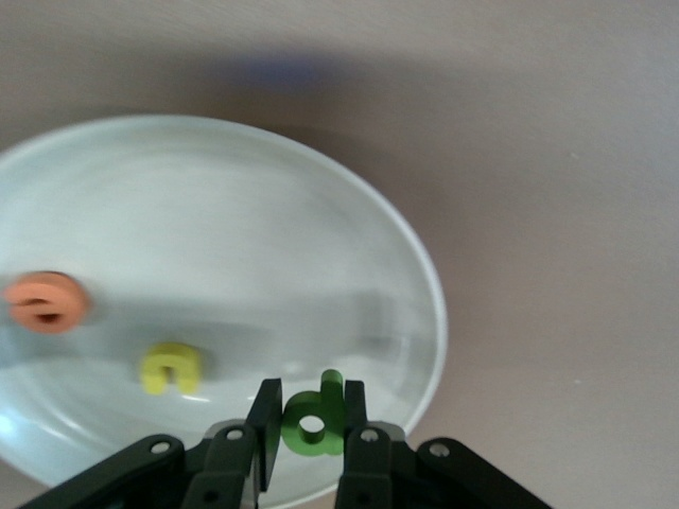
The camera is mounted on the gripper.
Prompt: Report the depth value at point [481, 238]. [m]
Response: 0.181 metres from the camera.

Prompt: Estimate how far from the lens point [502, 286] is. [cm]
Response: Around 19.4 centimetres.

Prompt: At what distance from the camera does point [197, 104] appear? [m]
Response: 0.145 metres.

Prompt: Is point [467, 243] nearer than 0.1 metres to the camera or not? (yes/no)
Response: No.

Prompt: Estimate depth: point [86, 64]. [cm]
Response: The depth is 13.6 centimetres.

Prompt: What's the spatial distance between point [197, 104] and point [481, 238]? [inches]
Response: I get 5.0 inches.

